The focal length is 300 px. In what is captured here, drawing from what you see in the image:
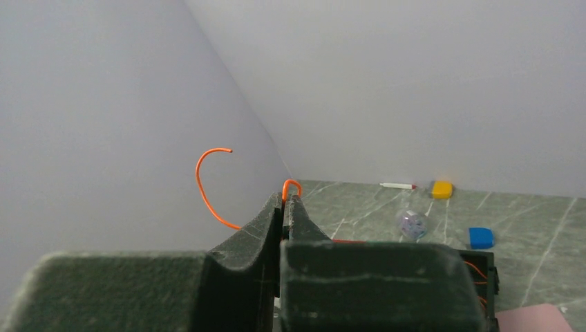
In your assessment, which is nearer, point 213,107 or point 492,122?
point 492,122

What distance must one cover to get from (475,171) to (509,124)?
14.7 cm

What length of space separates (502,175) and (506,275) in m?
0.228

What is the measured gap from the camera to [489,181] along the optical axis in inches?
27.49

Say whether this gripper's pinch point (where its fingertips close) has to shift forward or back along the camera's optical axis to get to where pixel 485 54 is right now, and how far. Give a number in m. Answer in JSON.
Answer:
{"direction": "forward", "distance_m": 0.381}

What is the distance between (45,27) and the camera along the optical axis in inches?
23.39

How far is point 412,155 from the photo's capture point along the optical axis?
2.534 feet

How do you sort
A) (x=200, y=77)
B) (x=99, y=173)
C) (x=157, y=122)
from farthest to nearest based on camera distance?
(x=200, y=77) > (x=157, y=122) > (x=99, y=173)

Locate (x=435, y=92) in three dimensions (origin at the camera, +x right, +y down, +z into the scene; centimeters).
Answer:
(28.8, -15.2, 62.9)

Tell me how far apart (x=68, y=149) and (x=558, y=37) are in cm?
91.7

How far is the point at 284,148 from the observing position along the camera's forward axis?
3.475 feet

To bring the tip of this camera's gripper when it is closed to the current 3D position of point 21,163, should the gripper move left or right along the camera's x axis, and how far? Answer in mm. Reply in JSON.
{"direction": "left", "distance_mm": 524}

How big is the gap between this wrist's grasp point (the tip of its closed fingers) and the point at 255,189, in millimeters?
883

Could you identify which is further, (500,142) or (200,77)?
(200,77)

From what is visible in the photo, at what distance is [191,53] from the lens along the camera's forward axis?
0.834 m

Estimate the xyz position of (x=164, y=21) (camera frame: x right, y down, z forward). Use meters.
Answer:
(-0.349, -0.372, 0.776)

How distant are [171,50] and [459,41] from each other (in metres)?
0.682

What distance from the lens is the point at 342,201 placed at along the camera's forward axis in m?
0.925

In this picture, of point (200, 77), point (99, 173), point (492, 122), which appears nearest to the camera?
point (492, 122)

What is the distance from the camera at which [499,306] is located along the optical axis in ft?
1.729

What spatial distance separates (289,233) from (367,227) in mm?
746

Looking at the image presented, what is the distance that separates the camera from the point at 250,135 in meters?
1.001

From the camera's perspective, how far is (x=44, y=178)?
594 mm

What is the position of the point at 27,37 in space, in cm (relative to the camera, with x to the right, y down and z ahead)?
(-52.4, -24.6, 57.4)

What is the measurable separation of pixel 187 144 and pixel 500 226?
78.7 centimetres

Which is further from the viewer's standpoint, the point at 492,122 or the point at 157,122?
the point at 157,122

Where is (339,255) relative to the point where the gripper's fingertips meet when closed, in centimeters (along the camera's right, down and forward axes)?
(1.0, -0.9, -11.6)
